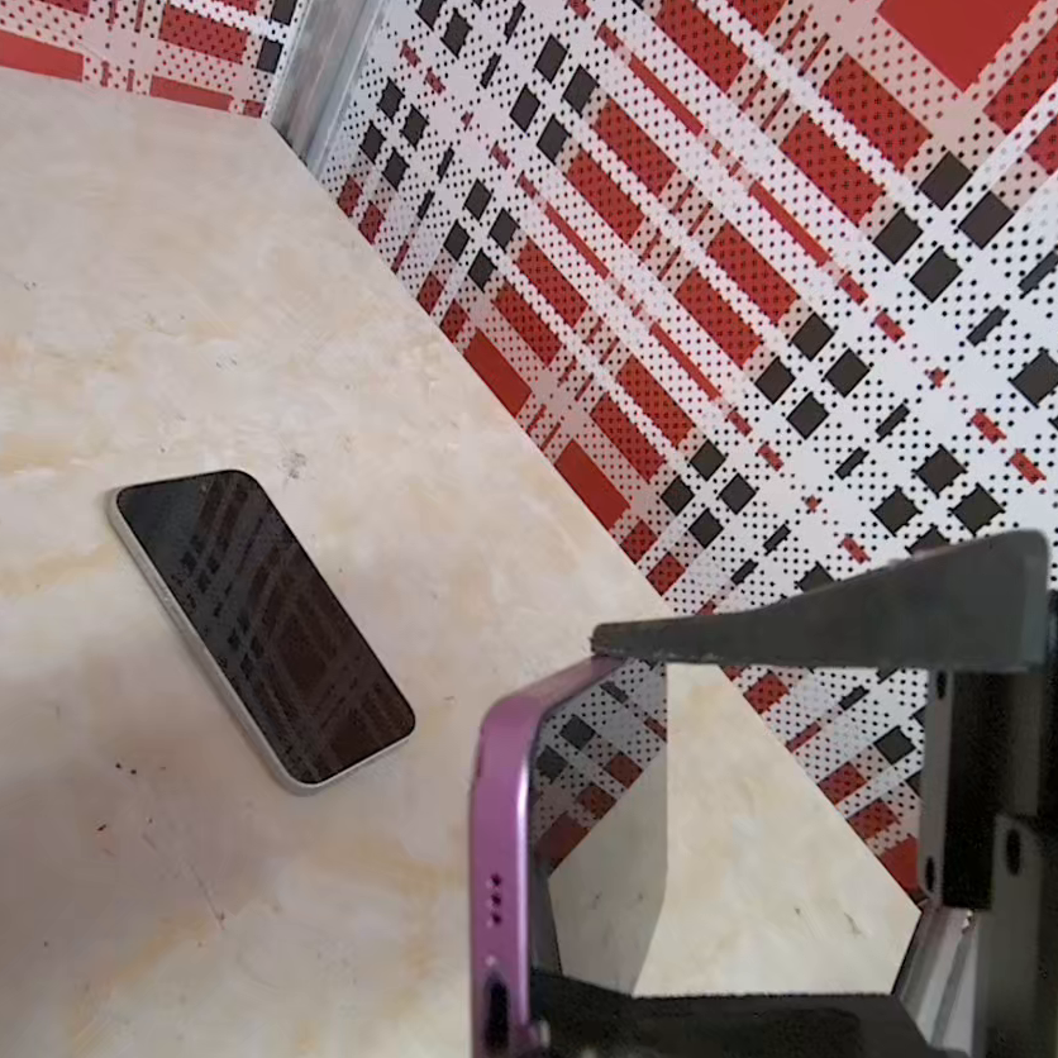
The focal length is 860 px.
the phone at column 313, row 695 size along longest axis:
0.150 m
